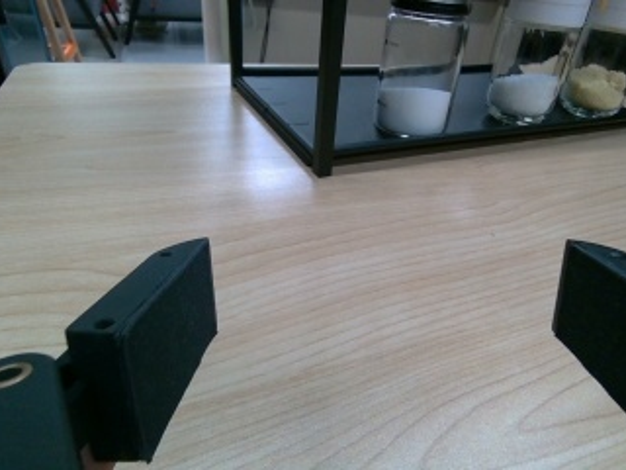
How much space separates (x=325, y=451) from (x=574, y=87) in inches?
16.49

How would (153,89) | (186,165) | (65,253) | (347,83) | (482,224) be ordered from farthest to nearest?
(347,83) → (153,89) → (186,165) → (482,224) → (65,253)

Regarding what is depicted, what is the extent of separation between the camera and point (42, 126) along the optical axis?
0.31 m

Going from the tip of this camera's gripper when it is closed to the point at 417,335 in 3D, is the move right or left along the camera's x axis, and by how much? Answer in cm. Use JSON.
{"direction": "right", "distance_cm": 2.5}

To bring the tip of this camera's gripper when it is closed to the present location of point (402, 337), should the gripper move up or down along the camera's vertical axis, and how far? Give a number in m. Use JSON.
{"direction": "down", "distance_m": 0.034}

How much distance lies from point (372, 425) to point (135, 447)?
3.48 inches

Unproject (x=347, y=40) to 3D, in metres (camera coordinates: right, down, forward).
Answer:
(0.130, -0.730, 1.581)

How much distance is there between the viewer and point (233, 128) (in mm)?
334

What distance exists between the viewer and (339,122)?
336 mm

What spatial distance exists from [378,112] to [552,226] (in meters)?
0.15

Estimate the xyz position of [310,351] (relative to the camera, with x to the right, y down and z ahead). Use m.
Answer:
(-0.001, 0.044, 0.162)

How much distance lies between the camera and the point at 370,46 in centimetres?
162.1

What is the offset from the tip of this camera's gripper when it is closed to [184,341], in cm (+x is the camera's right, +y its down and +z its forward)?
(-4.4, 1.4, -2.5)

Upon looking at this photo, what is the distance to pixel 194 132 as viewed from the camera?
12.73 inches

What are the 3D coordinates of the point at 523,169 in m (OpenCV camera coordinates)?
(0.161, -0.050, 0.314)

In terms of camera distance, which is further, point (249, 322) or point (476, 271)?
point (476, 271)

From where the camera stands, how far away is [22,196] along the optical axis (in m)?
0.24

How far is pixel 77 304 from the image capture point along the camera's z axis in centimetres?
17.6

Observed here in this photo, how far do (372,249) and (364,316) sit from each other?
48 millimetres

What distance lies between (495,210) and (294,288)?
0.480 ft

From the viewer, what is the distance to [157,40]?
325.4 centimetres

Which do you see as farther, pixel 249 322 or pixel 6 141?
pixel 6 141

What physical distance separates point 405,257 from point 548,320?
7.1 cm

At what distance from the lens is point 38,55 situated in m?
1.51

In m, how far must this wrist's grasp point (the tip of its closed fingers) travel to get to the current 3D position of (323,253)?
0.10

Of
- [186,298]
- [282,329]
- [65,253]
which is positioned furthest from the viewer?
[65,253]

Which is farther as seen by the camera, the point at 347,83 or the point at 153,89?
the point at 347,83
